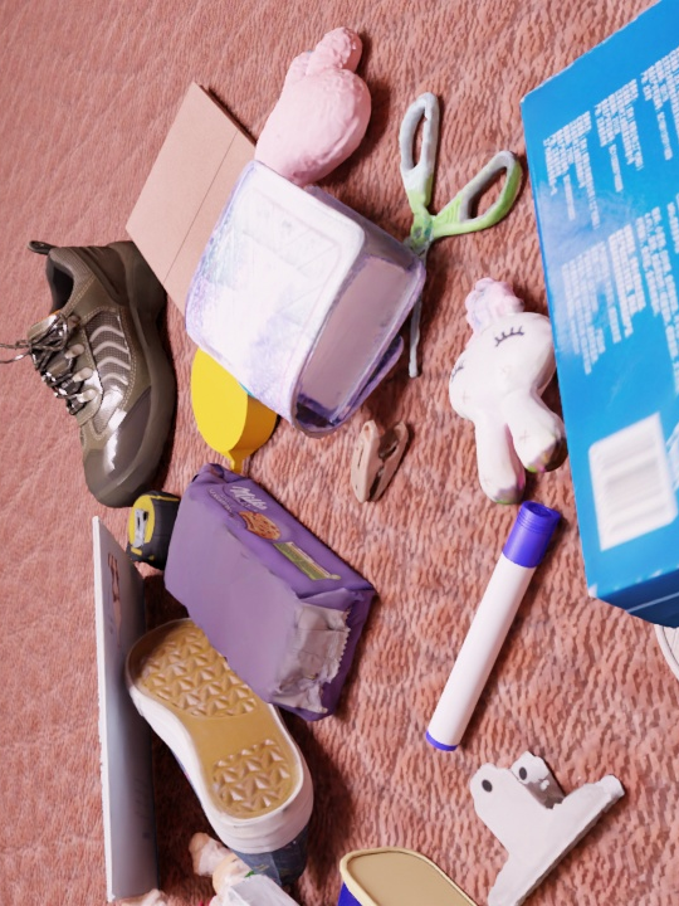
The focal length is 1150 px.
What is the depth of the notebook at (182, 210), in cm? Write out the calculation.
Edges: (195, 83), (179, 308)
Real span across the line of sight ≈ 17.7 cm
Span in pixels = √((195 - 179)² + (308 - 83)²) = 226 px
Depth = focal length · real span / span in pixels = 1150 · 17.7 / 226 = 90.1 cm
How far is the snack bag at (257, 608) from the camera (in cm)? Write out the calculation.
Edges: (177, 512), (350, 668)
Real span across the line of sight ≈ 15.3 cm
Span in pixels = √((350 - 177)² + (668 - 512)²) = 233 px
Depth = focal length · real span / span in pixels = 1150 · 15.3 / 233 = 75.5 cm
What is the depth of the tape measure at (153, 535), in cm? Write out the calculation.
Edges: (158, 490), (142, 562)
Real span across the line of sight ≈ 5.9 cm
Span in pixels = √((158 - 142)² + (562 - 490)²) = 74 px
Depth = focal length · real span / span in pixels = 1150 · 5.9 / 74 = 91.7 cm
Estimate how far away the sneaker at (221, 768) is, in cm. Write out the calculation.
Edges: (152, 629), (304, 868)
Real span across the line of sight ≈ 18.8 cm
Span in pixels = √((304 - 152)² + (868 - 629)²) = 283 px
Depth = focal length · real span / span in pixels = 1150 · 18.8 / 283 = 76.4 cm
